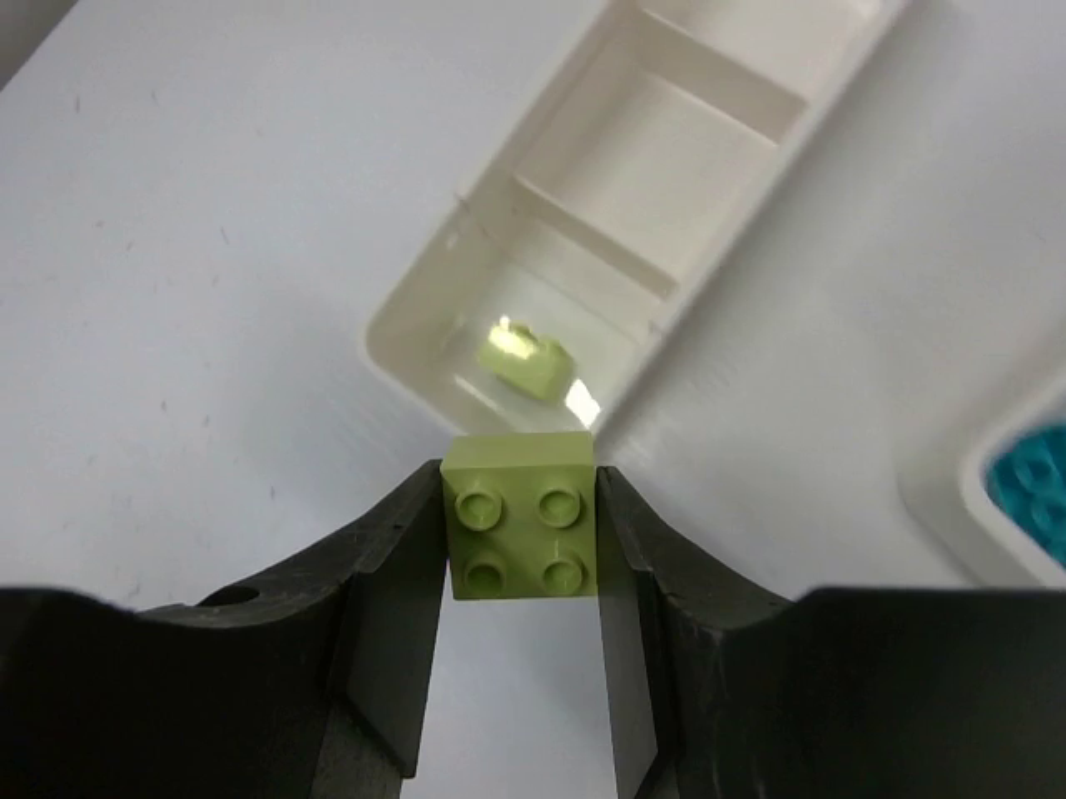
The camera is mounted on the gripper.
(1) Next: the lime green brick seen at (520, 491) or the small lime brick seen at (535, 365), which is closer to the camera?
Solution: lime green brick
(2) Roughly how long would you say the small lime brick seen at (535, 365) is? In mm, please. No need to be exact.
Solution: 40
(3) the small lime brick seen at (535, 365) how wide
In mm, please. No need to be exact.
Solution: 22
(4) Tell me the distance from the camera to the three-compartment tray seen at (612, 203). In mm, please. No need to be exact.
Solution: 298
